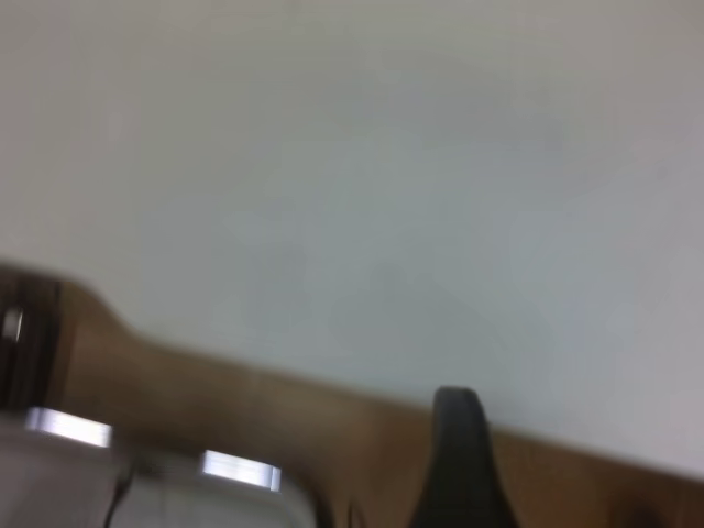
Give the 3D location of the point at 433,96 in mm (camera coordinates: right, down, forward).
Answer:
(58, -115, 445)

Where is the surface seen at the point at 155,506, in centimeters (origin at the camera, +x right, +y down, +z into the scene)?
(-11.2, 14.0, 39.7)

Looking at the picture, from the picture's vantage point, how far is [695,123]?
0.445 meters

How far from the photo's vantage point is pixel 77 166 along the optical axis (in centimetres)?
43.3

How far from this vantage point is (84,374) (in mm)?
410

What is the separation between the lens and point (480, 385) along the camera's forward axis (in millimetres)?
416

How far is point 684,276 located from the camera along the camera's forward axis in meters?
0.430

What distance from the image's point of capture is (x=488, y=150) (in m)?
0.440

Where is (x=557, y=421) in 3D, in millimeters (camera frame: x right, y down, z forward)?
(129, 93, 413)

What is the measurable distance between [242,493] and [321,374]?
8.4 cm

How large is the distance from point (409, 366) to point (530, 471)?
9.5cm

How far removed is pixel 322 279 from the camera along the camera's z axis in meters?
0.425

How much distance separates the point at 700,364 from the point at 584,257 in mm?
96

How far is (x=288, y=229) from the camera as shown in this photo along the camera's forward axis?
43.0 cm

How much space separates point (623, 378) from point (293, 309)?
209 millimetres

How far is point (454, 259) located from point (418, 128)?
0.090 metres

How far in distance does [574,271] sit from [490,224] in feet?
0.199

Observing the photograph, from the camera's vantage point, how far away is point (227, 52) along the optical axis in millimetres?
447
